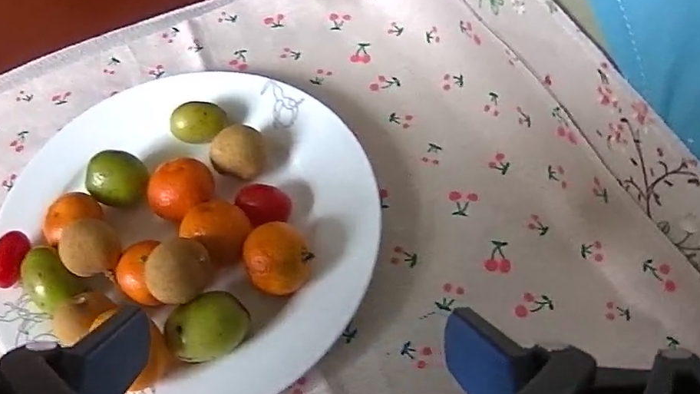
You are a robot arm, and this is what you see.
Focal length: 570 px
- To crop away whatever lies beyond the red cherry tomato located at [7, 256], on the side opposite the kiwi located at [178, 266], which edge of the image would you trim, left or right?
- Left.
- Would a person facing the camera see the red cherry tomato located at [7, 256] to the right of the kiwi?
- Yes.
